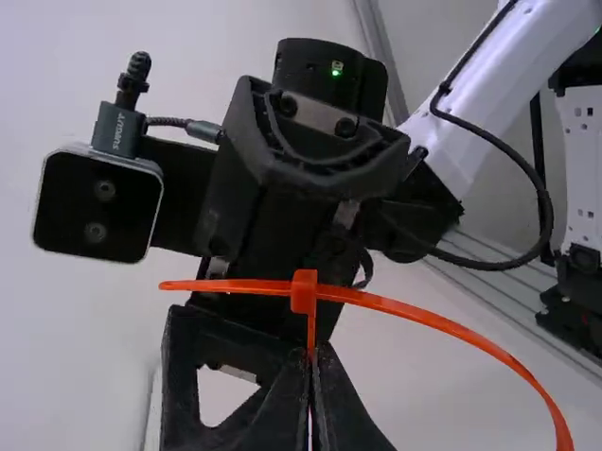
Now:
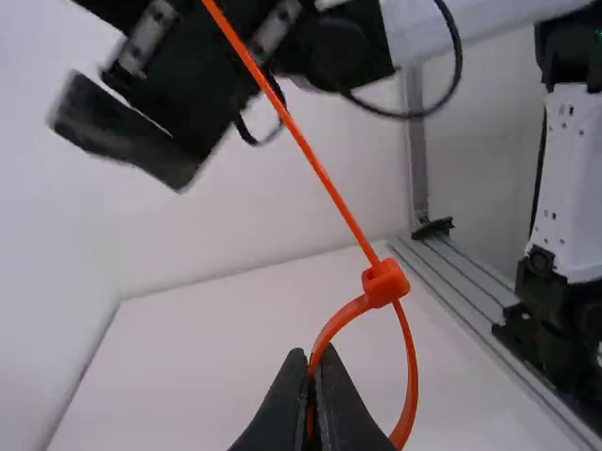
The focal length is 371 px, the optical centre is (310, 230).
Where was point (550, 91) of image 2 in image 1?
[560, 95]
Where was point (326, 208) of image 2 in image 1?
hidden
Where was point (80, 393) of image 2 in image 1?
out of view
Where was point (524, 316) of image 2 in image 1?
[564, 299]
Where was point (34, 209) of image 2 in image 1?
[51, 306]
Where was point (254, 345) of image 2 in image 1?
hidden
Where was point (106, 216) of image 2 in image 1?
[120, 290]
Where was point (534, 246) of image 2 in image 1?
[572, 244]
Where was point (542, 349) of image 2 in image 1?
[598, 336]
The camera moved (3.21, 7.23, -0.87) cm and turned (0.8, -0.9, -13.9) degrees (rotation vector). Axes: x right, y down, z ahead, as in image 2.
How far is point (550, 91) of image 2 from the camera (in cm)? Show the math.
Same point in image 1: (560, 95)
Lens distortion: small
Without the rotation = (560, 95) rotated by (-0.8, 0.9, 13.9) degrees = (592, 164)
Shift in y = 164 - 91 = 73 px
Pixels from centre = 164 - 230 = -66 px
Depth = (focal length × move down - pixels from centre × move ahead) / shift = (371 × 7.23 - (-66) × (-0.87)) / 73 = (2682.33 - 57.42) / 73 = 2624.91 / 73 = 36.0 cm
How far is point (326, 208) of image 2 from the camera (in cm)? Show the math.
Same point in image 1: hidden, so can't triangulate
Depth by eye ≈ 94.0 cm
